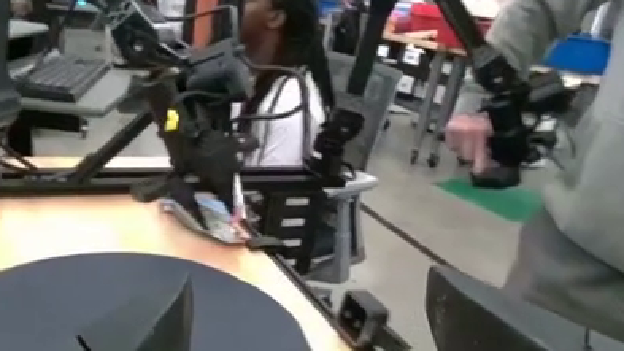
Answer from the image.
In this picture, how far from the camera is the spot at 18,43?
About 51.8 in from the camera.

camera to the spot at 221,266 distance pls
25.1 in.

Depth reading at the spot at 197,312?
20.8 in or so.

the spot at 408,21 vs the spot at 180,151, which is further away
It's the spot at 408,21.

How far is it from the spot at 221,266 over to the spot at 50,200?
It's about 11.4 in.

